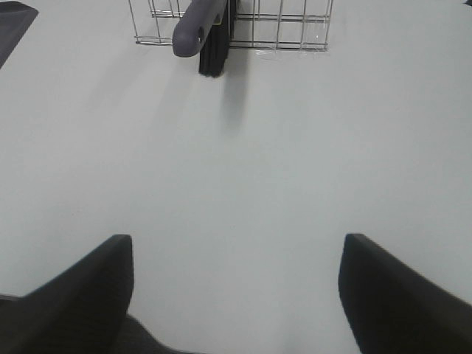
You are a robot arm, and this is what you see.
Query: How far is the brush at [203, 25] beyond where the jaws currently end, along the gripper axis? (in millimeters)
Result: Something like 299 millimeters.
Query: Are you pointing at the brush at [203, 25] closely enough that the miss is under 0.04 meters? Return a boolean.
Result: False
